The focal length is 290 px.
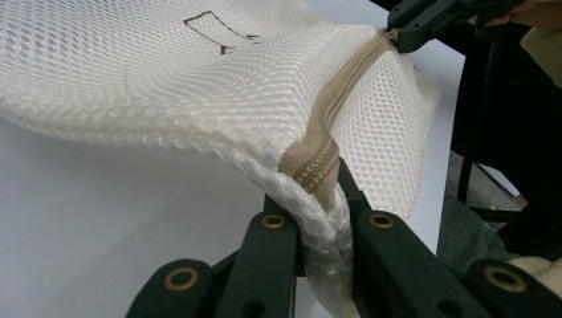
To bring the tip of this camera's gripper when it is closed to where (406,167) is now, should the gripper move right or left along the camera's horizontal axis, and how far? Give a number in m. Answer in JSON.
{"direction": "right", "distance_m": 0.044}

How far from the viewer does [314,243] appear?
0.071 m

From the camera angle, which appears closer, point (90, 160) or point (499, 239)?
point (90, 160)

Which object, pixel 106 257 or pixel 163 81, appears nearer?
pixel 106 257

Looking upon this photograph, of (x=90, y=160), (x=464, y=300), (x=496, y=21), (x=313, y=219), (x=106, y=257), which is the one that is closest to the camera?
(x=464, y=300)

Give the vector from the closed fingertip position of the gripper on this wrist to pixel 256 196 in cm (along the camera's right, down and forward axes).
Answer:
(-2.0, 0.9, 1.4)

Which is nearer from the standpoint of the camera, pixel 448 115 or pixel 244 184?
pixel 244 184

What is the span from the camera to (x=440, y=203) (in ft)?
0.582

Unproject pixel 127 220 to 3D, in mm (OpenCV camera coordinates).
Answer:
(-58, 23, 108)

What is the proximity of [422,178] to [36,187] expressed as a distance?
7.87 inches

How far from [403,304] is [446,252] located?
0.841 ft

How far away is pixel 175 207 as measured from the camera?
0.118 meters

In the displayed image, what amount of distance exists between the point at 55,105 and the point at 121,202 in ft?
0.133

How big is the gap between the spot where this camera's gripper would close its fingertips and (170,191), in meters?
0.057

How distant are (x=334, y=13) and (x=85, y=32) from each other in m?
0.278

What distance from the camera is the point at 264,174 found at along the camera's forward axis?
0.072m

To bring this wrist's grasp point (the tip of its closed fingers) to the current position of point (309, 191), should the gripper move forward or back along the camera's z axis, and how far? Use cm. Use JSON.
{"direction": "back", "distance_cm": 4.1}

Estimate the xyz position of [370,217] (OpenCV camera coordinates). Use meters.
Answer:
(0.021, 0.014, 0.068)

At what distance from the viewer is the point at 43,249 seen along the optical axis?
0.304 feet

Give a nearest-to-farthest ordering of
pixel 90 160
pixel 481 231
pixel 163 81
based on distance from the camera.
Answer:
pixel 90 160 < pixel 163 81 < pixel 481 231

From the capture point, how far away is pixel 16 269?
0.087m

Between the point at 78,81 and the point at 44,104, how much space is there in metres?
0.026

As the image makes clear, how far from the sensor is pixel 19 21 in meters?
0.117

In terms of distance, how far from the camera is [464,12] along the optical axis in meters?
0.193

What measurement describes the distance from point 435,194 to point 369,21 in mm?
272

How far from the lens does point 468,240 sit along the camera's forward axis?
254 mm

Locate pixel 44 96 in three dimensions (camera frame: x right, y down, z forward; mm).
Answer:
(-84, -22, 101)
